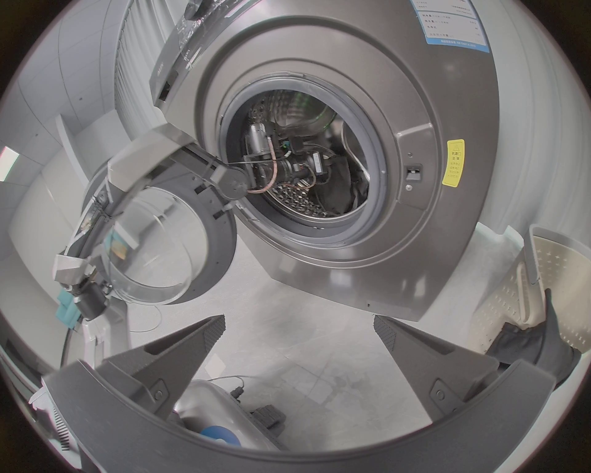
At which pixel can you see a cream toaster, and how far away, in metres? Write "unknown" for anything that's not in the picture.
unknown
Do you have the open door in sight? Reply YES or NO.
YES
